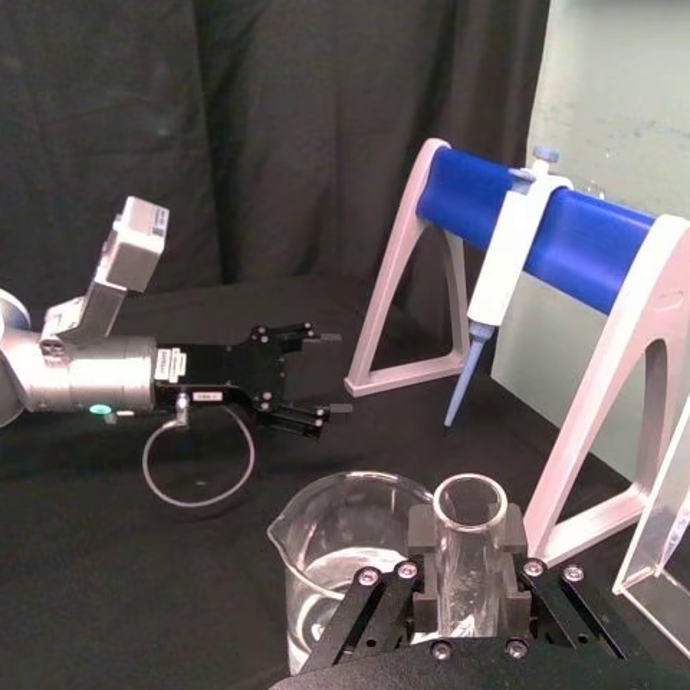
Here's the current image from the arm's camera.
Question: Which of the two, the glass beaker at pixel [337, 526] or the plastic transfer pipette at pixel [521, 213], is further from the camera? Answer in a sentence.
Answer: That's the plastic transfer pipette.

